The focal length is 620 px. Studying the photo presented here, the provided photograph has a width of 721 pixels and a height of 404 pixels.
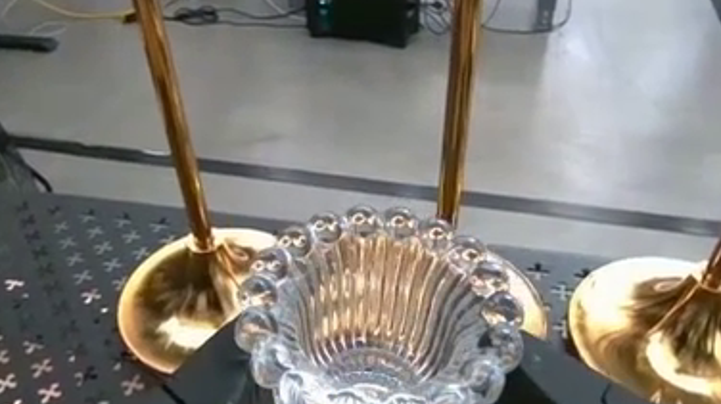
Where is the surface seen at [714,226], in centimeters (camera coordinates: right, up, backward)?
(95.7, -7.0, -174.9)

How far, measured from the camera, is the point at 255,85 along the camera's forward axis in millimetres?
2486

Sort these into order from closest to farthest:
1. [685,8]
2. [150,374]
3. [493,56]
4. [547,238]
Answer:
1. [150,374]
2. [547,238]
3. [493,56]
4. [685,8]

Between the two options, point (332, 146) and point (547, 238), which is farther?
point (332, 146)

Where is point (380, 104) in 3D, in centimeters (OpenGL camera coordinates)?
(7.1, 36.3, -235.0)

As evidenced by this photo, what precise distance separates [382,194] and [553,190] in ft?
1.664

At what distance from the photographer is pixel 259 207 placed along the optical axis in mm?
1858

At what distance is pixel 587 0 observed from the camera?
3.061 m

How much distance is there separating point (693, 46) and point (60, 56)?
2711mm

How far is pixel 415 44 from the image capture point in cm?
275.2

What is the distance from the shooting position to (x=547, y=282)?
0.718 ft

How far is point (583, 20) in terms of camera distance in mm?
2887

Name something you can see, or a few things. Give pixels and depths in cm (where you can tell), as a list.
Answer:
- ribbed clear glass holder (372, 347)
- stand (192, 290): 19.7 cm

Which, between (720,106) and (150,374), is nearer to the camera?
(150,374)

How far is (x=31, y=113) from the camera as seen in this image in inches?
92.34

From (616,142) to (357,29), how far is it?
3.999 feet

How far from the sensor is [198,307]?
0.637 feet

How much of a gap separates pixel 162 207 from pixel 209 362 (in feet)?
0.601
